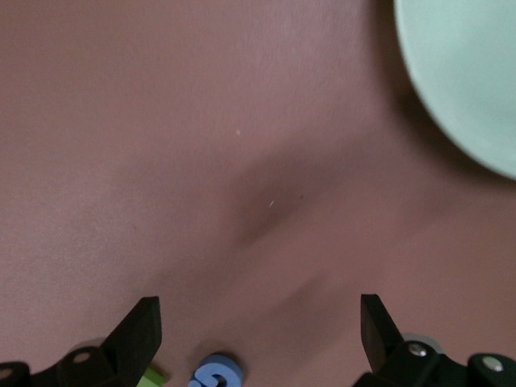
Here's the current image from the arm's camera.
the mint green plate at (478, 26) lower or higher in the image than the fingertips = Higher
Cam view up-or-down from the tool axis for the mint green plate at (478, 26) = Up
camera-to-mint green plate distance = 183 mm
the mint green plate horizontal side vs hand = Right
